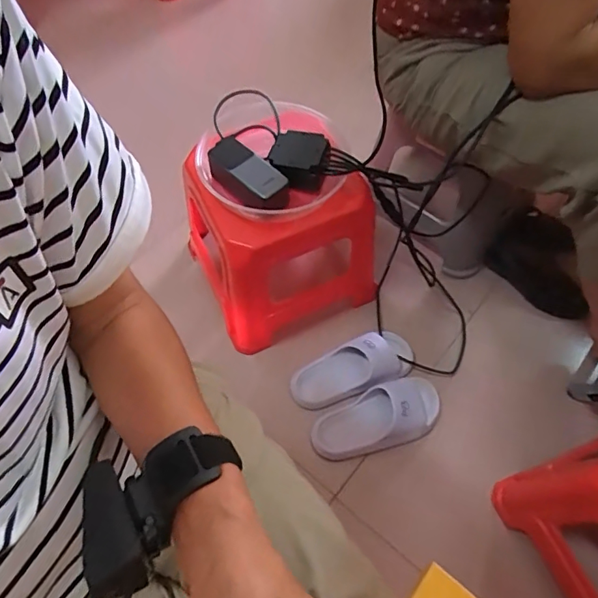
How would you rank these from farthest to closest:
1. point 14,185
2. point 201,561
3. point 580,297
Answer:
point 580,297 → point 201,561 → point 14,185

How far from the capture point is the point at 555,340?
981mm

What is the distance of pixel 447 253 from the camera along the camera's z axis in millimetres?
984

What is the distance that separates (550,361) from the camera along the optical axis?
3.268ft

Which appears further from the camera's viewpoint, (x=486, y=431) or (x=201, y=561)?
(x=486, y=431)

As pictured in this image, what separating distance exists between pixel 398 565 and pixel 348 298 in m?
0.46

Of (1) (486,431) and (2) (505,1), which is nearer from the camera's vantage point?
(2) (505,1)

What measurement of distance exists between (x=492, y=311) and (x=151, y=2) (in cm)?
115.3

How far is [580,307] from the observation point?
98.1cm

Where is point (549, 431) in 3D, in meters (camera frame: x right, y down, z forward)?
(0.511, 0.270, 1.004)

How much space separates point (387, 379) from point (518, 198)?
0.50 metres

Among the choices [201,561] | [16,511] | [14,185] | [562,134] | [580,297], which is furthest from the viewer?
[580,297]

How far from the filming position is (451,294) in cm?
96.2

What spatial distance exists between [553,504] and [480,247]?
51.7 centimetres

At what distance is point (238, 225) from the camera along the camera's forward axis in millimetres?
715

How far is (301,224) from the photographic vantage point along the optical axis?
741mm

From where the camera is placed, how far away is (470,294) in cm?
96.1

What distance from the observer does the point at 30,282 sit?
0.820 ft

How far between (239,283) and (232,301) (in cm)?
6.5

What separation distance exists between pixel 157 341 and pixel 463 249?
807 millimetres

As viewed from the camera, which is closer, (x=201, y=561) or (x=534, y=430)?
(x=201, y=561)

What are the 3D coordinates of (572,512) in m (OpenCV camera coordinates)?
(0.354, 0.277, 0.638)

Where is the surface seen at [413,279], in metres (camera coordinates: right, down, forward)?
(0.234, -0.039, 1.007)
